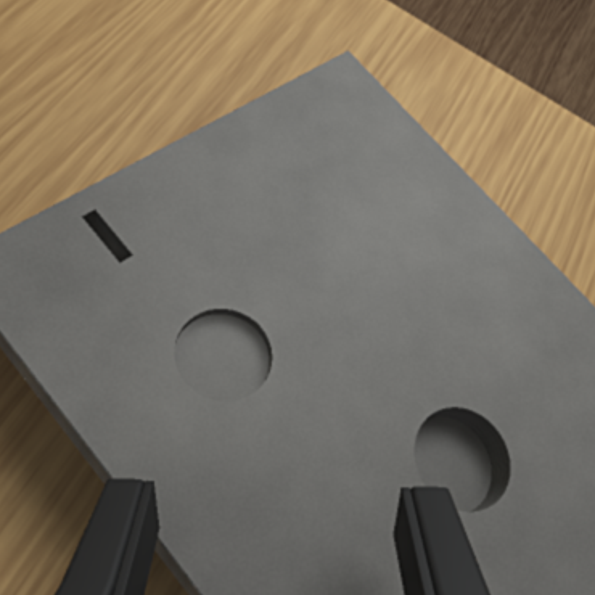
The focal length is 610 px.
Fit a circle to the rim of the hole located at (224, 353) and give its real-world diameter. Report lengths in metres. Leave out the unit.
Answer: 0.03
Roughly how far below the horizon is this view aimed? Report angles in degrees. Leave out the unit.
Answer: 60
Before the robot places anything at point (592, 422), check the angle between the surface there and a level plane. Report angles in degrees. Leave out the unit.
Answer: 0
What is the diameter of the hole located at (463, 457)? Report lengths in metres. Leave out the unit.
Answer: 0.03
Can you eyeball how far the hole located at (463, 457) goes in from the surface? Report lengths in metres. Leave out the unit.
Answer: 0.01
